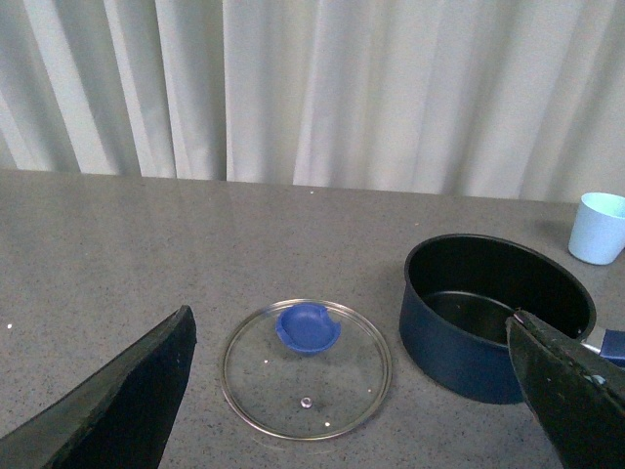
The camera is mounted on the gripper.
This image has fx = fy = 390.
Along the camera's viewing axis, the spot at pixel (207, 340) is 16.2 in out.
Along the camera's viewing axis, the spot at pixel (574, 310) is 14.3 in out.
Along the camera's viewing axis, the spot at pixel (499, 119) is 25.3 in out.
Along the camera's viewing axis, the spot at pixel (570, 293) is 14.6 in out.
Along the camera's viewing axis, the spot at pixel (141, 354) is 3.1 in out.
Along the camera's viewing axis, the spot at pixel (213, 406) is 13.5 in out.
